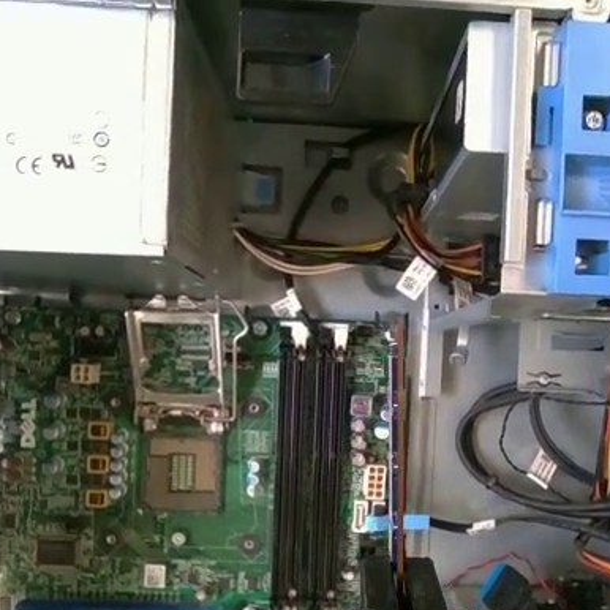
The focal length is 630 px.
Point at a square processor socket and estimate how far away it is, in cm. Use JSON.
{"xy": [184, 463], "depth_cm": 33.8}
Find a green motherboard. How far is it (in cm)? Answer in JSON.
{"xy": [117, 541], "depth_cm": 33.9}
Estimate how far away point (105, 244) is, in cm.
19.3
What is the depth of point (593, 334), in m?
0.302
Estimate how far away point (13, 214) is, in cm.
19.2
